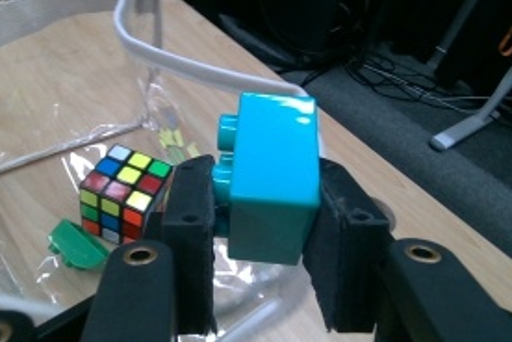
The block located at x=264, y=173 less wide than 1 centimetre? -> no
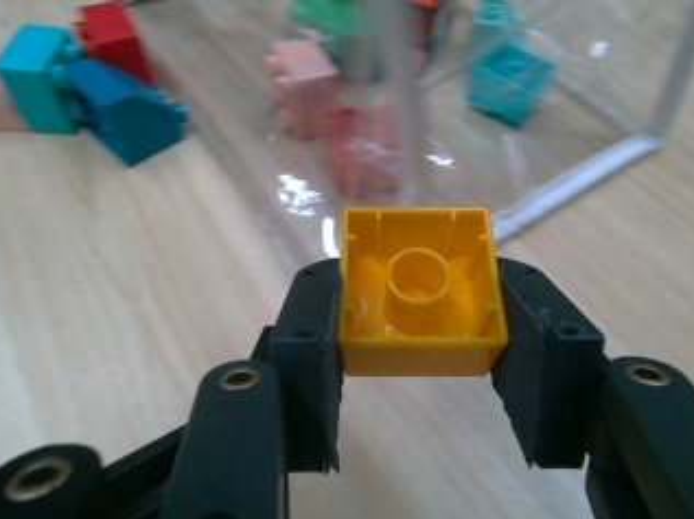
The blue block located at x=136, y=121 less wide than 6 centimetres? -> yes
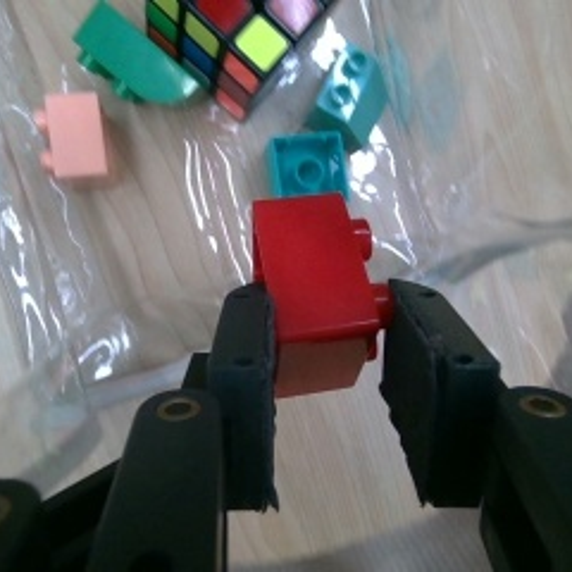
The pink block located at x=67, y=120 less wide than 3 centimetres? -> yes
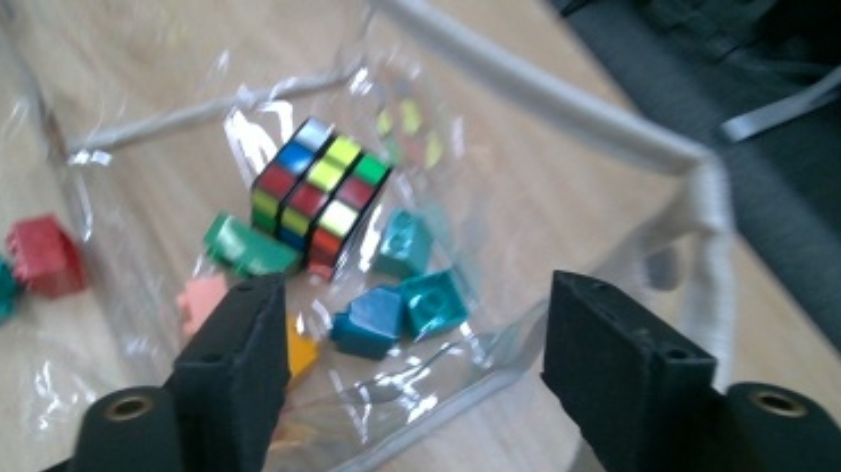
The blue toy brick located at x=368, y=325 less wide than 2 centimetres? -> no
